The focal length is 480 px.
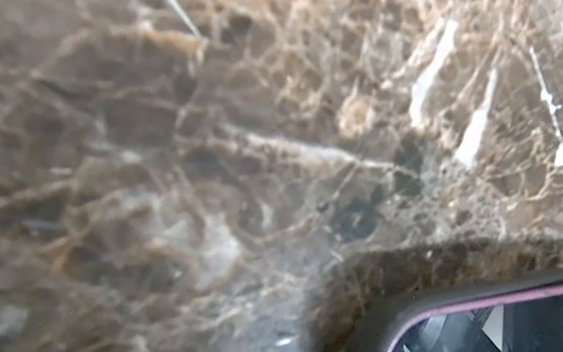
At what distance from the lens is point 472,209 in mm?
107

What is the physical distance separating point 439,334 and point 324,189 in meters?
0.035

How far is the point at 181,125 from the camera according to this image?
0.082 meters

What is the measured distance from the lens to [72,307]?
0.075 meters

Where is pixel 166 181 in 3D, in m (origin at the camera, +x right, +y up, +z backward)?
(-0.017, -0.001, -0.081)

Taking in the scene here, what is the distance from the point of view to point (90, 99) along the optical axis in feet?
0.254

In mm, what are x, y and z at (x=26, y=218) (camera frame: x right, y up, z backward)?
(-33, -6, -74)

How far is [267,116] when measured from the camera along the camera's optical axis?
8.8 centimetres

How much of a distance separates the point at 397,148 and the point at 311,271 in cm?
3.0

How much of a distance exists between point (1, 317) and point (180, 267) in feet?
0.077

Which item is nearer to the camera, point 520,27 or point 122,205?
point 122,205

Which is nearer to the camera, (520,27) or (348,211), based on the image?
(348,211)

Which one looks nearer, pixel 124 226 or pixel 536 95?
pixel 124 226

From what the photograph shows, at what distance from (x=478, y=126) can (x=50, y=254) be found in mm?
87

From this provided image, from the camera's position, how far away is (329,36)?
0.093 meters

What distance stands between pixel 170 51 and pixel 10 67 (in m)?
0.020

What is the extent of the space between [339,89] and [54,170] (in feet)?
0.158

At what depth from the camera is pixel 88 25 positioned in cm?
7.8

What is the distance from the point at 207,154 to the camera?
8.4cm

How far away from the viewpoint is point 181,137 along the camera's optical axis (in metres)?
0.082

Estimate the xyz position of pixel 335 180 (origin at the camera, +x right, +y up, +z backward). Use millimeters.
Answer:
(11, -1, -93)
